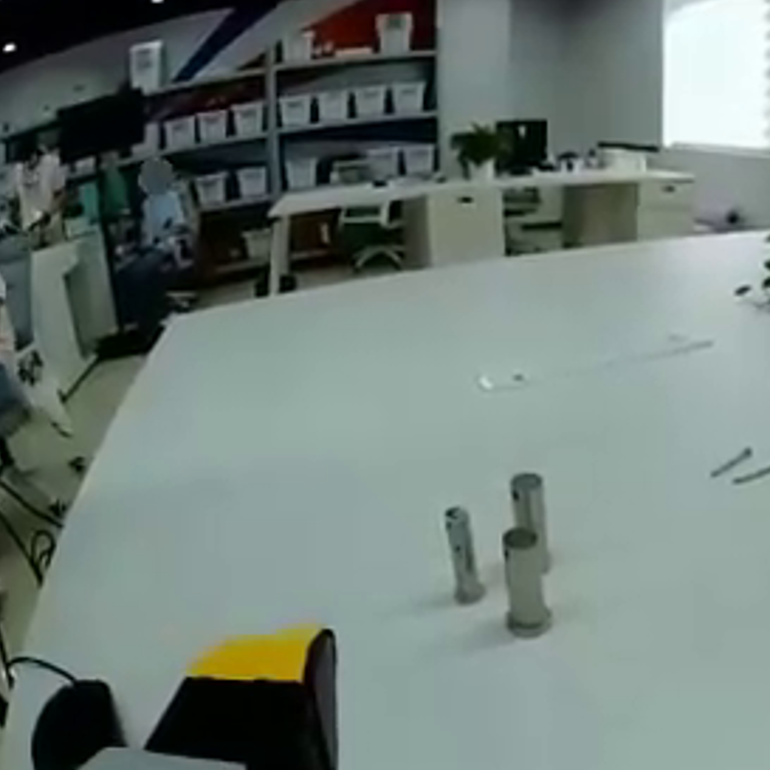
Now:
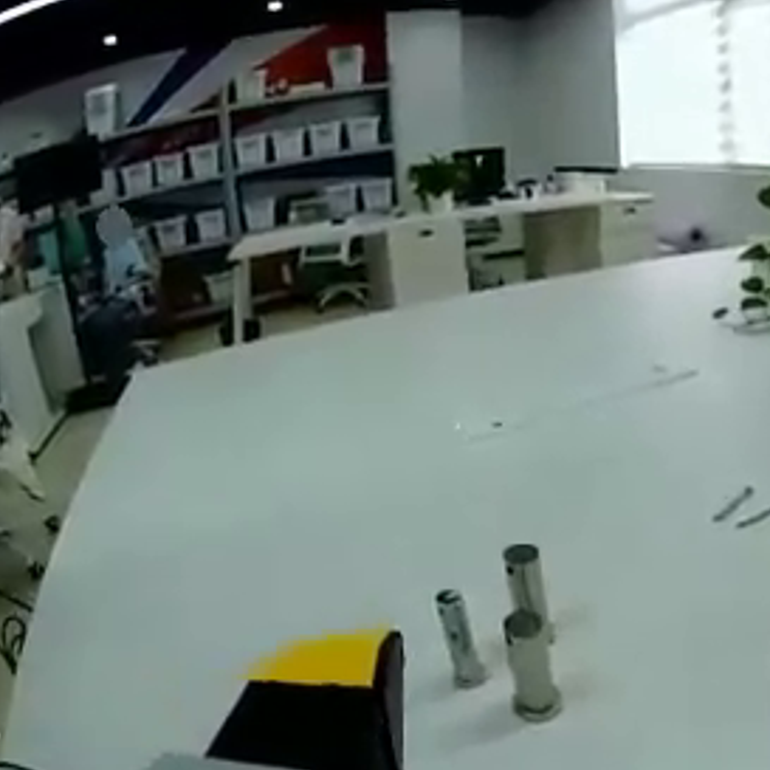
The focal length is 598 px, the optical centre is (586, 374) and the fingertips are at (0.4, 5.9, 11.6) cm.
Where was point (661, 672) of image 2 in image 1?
[648, 604]
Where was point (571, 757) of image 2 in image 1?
[554, 672]
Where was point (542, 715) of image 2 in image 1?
[532, 630]
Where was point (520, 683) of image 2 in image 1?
[514, 602]
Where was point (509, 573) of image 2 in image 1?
[514, 500]
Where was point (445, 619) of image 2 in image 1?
[451, 533]
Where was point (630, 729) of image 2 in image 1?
[613, 651]
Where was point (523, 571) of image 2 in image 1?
[527, 496]
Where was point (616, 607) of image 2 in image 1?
[614, 545]
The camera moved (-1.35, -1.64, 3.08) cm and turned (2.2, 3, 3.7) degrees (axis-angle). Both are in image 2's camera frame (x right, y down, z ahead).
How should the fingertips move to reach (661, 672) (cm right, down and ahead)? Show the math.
Same point in image 1: (648, 604)
Lens distortion: too large to triangulate
Estimated depth ≈ 29.7 cm
Right of the camera ≈ 4.1 cm
Down from the camera ≈ 16.4 cm
Offset = (right, down, depth) − fingertips = (4.1, 16.4, 29.7) − (0.4, 5.9, 11.6) = (3.7, 10.5, 18.1) cm
Would closing now pinch that exact spot? no
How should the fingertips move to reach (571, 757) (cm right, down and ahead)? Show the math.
Same point in image 1: (554, 672)
Lens distortion: too large to triangulate
Estimated depth ≈ 24.8 cm
Right of the camera ≈ -0.7 cm
Down from the camera ≈ 18.7 cm
Offset = (right, down, depth) − fingertips = (-0.7, 18.7, 24.8) − (0.4, 5.9, 11.6) = (-1.1, 12.8, 13.2) cm
Would closing now pinch that exact spot? no
